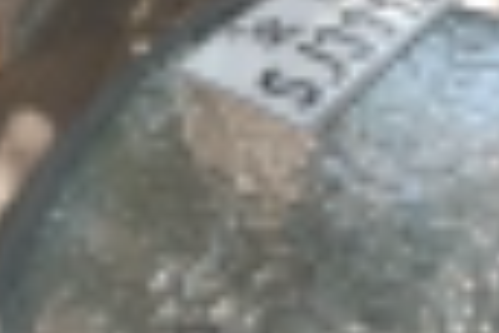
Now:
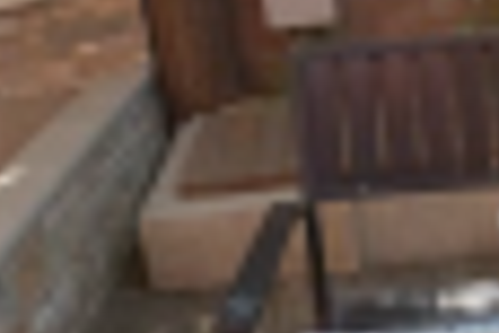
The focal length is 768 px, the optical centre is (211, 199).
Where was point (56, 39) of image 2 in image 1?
out of view
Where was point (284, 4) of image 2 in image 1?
out of view
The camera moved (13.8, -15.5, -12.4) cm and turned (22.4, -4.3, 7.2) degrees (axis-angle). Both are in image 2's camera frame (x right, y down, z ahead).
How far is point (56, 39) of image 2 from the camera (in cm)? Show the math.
Match in image 1: out of view, so can't triangulate
Depth by eye ≈ 331.8 cm
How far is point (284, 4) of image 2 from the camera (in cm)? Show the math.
Match in image 1: out of view, so can't triangulate
Depth by eye ≈ 325.3 cm
